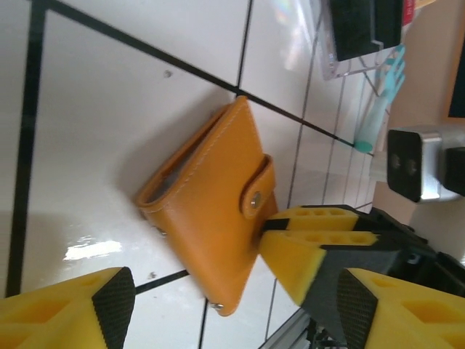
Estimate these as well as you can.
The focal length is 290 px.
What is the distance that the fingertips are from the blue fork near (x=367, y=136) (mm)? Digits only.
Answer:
374
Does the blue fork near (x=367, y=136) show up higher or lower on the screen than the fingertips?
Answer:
higher
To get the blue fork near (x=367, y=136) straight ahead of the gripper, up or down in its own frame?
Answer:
down
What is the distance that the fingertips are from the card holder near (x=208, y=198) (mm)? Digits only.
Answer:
47
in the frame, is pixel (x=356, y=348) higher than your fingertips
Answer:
no
